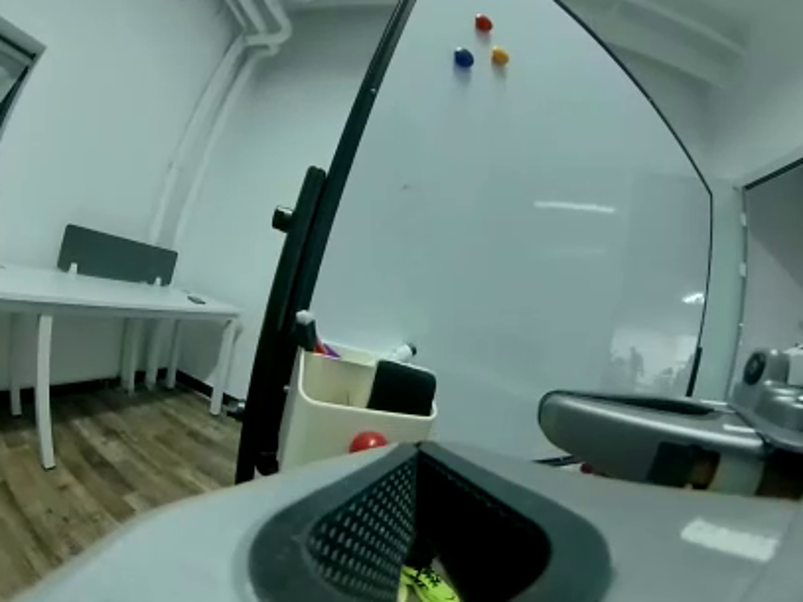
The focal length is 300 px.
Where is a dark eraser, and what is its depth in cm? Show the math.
Pixel: (403, 389)
Edge pixels: (372, 383), (435, 394)
Size in the image = sqrt((435 - 372)^2 + (394 - 383)^2) = 64 px
Actual size: about 5.5 cm
Depth = focal length * actual size / size in the image = 300 * 5.5 / 64 = 25.8 cm
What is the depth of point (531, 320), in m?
0.406
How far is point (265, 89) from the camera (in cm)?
188.1
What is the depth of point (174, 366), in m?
1.934
